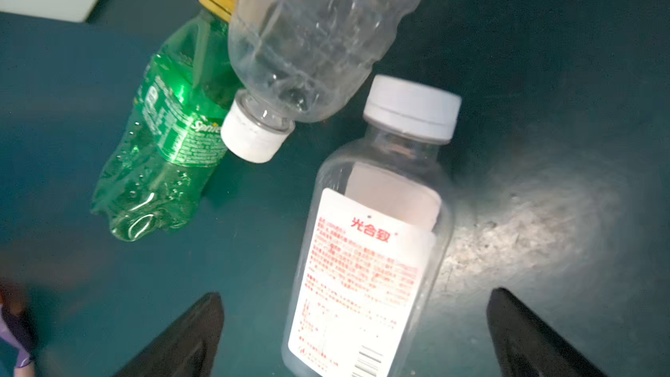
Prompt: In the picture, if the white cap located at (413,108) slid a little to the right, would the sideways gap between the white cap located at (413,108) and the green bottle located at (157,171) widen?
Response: yes

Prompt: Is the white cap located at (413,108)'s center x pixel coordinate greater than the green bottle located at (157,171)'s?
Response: yes

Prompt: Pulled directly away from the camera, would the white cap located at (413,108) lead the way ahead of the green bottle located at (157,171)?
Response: no

